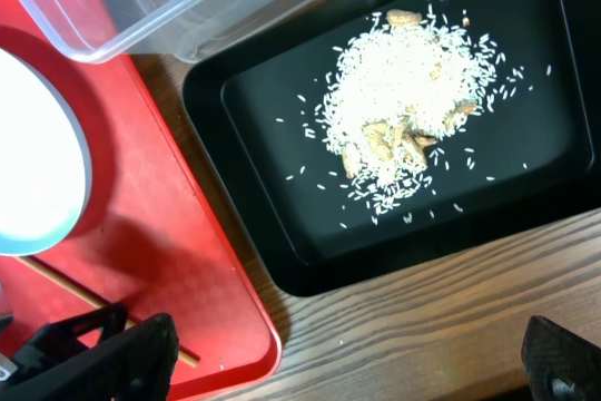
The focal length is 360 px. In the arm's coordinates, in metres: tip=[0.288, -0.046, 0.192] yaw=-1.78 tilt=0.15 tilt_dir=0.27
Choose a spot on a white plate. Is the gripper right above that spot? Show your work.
White plate: at (42, 148)
Where the gripper would land: (367, 170)
Gap right in the picture ≈ -0.273 m
Gap up in the picture ≈ 0.013 m
Picture right, in the arm's axes = (cos(yaw), sin(yaw)) = (cos(-1.78), sin(-1.78)) = (-0.208, -0.978)
Picture up, in the arm's axes = (-sin(yaw), cos(yaw)) = (0.978, -0.208)
Move = gap right × picture right + gap up × picture up = -0.273 × (-0.208, -0.978) + 0.013 × (0.978, -0.208) = (0.069, 0.264) m
Goal = tip + move = (0.288, -0.046) + (0.069, 0.264) = (0.357, 0.218) m
Length of the move = √(0.069² + 0.264²) = 0.273 m
Lined up (within 0.02 m)? 0.273 ≥ 0.02, so no
